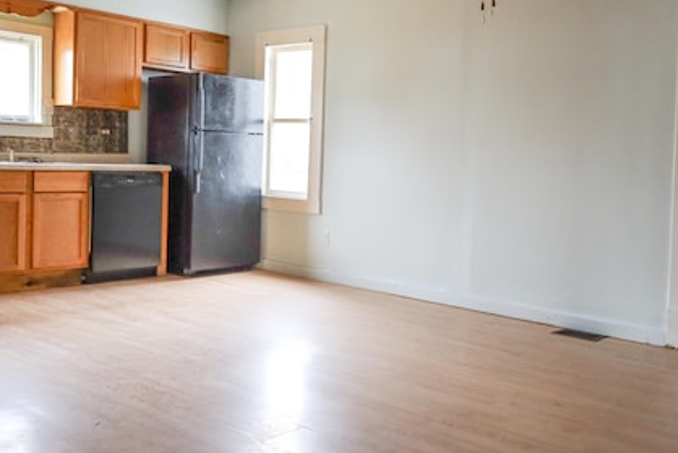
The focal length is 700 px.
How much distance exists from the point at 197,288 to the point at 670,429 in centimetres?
371

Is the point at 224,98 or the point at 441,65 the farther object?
the point at 224,98

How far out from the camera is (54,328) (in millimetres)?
4240

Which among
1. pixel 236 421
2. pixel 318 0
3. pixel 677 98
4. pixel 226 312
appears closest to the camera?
pixel 236 421

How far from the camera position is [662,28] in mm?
3904

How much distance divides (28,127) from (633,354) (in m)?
4.73

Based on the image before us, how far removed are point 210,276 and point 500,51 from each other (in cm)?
304

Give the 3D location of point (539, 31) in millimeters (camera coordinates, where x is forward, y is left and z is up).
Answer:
(4470, -1334, 1297)

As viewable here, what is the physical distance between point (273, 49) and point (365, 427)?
14.2 ft

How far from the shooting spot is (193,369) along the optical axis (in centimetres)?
350

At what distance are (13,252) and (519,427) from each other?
386 centimetres

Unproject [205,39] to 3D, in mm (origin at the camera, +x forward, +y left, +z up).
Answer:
(6444, 1225, 1720)

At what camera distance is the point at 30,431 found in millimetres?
2728

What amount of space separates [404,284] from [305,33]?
7.64ft

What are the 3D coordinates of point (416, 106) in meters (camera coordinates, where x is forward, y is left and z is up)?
(5.22, -0.59, 0.91)

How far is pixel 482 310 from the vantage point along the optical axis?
4.86 meters

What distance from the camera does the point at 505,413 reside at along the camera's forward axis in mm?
2919

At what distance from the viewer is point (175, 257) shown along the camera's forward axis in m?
6.03

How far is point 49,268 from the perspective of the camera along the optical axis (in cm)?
534

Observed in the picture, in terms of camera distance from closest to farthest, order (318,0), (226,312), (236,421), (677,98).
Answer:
1. (236,421)
2. (677,98)
3. (226,312)
4. (318,0)

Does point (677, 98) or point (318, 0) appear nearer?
point (677, 98)

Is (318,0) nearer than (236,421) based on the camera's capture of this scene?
No

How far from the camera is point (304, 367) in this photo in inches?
138
